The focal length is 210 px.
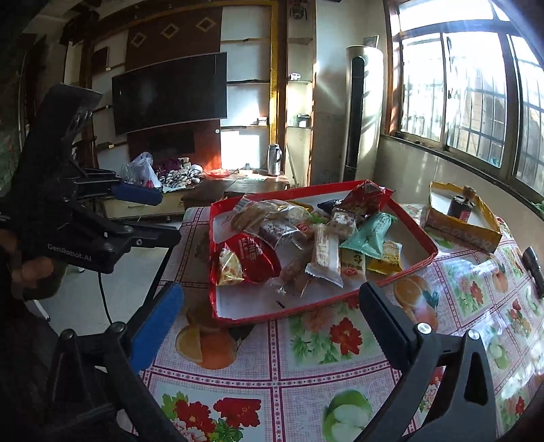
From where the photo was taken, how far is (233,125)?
1.888 metres

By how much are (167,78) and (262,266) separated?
2130mm

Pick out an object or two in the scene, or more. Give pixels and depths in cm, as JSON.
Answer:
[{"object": "red bag", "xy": [250, 258], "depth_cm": 22.6}, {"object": "tray", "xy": [425, 253], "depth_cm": 22.7}]

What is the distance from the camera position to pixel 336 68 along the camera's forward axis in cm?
154.4

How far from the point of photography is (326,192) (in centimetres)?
35.6

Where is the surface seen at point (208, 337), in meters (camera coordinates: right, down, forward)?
(-0.061, 0.113, 0.181)

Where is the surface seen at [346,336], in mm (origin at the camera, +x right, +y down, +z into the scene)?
(76, 112, 177)

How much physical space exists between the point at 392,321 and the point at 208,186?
4.772 ft

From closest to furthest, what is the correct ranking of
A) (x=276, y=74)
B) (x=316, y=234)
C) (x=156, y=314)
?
1. (x=156, y=314)
2. (x=316, y=234)
3. (x=276, y=74)

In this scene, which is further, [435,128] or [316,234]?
[435,128]

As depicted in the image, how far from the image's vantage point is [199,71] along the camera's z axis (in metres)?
1.481

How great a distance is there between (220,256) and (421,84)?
221.6 cm

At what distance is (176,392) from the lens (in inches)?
4.91

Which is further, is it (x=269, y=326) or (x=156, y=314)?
(x=269, y=326)

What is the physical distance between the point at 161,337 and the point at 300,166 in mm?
2193

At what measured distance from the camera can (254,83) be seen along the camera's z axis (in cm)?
169.2

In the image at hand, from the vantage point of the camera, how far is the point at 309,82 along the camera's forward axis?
1651mm

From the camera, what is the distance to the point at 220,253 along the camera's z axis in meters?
0.223
